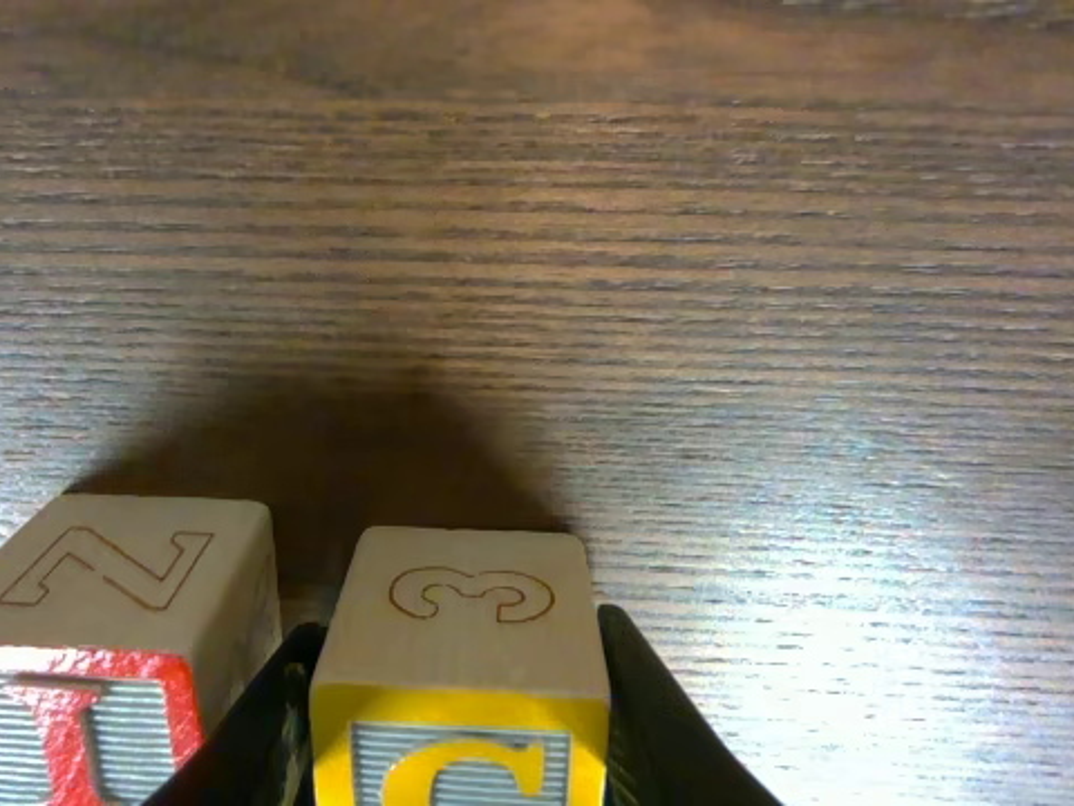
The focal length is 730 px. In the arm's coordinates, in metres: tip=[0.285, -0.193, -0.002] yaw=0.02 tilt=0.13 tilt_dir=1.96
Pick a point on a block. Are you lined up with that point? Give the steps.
Block: pixel (459, 675)
Where the gripper would land: (435, 661)
Offset right in the image ≈ 0.004 m
Offset up in the image ≈ 0.014 m
Image right, in the arm's axes = (cos(yaw), sin(yaw)) = (cos(0.02), sin(0.02)) = (1.000, 0.020)
Image up, in the arm's axes = (-sin(yaw), cos(yaw)) = (-0.020, 1.000)
Move = offset right × image right + offset up × image up = 0.004 × (1.000, 0.020) + 0.014 × (-0.020, 1.000) = (0.004, 0.014) m
Target = tip + move = (0.285, -0.193) + (0.004, 0.014) = (0.289, -0.179) m
Length of the move = √(0.004² + 0.014²) = 0.015 m
Lined up (within 0.02 m)? 0.015 < 0.02, so yes
